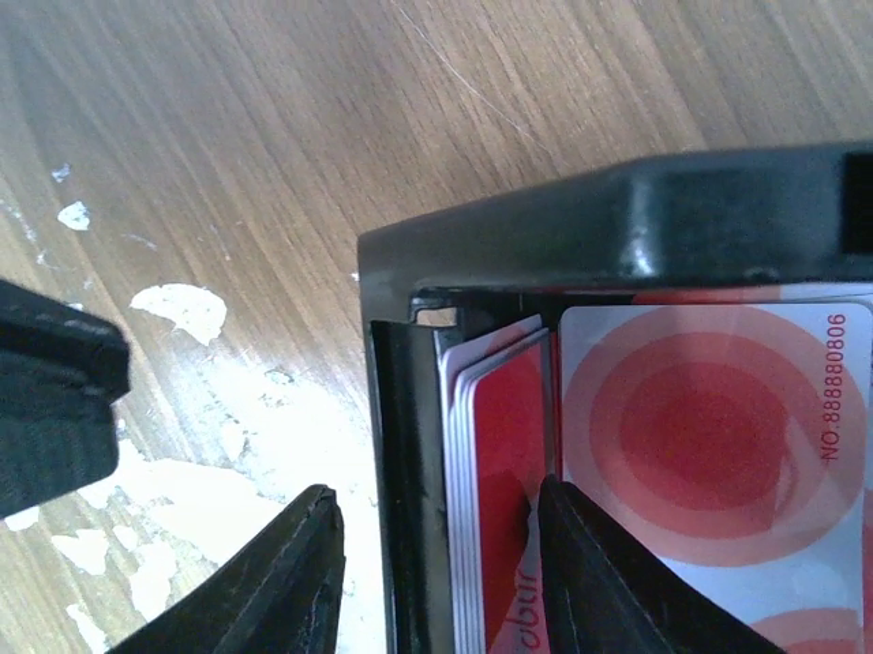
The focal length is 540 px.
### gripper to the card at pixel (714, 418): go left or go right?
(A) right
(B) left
A

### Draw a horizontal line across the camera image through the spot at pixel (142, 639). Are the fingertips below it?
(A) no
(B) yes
A

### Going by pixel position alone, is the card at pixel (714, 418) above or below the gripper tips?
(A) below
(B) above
B

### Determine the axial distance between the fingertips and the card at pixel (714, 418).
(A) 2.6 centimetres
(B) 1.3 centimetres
B

